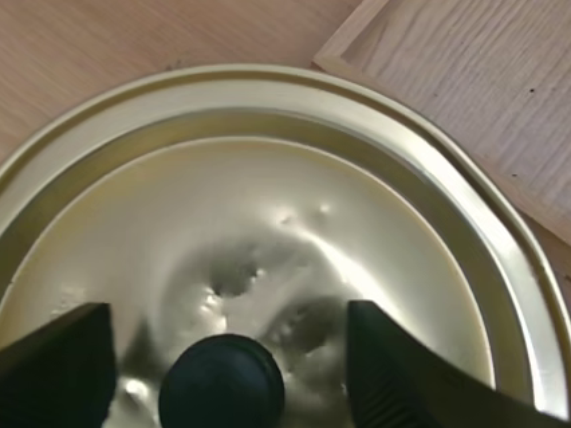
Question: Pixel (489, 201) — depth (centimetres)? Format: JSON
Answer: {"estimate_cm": 13.9}

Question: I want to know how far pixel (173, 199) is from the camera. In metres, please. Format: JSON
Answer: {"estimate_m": 0.143}

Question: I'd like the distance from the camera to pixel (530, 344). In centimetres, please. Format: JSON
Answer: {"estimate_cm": 13.2}

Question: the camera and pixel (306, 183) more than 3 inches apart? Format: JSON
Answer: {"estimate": true}

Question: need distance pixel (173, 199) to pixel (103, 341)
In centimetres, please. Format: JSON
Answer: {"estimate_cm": 4.1}

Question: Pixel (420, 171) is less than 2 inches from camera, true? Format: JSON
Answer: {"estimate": false}

